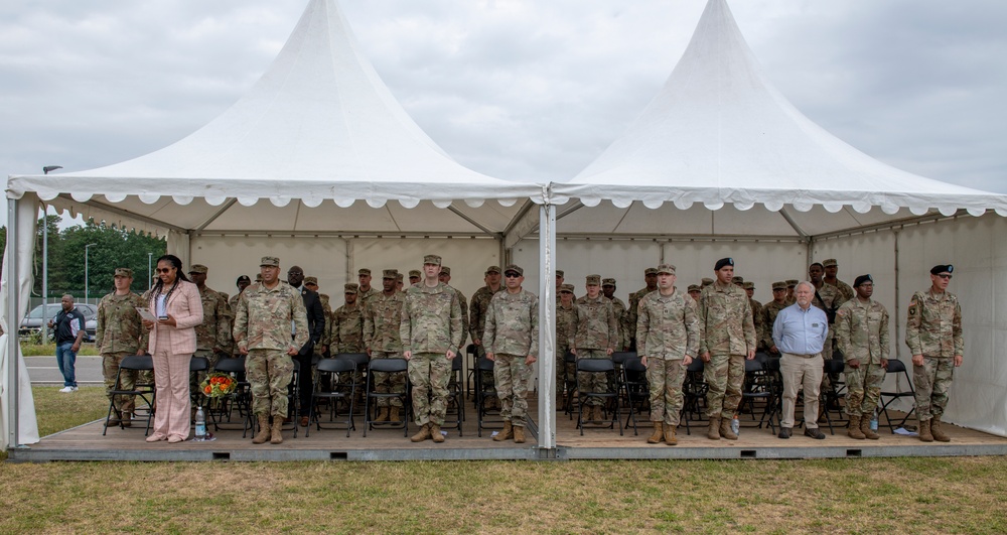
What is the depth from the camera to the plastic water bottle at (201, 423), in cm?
633.6
